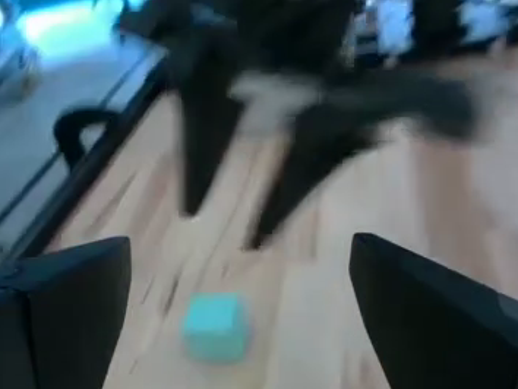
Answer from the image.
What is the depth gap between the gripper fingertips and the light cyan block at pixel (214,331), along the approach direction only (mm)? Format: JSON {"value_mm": 132}
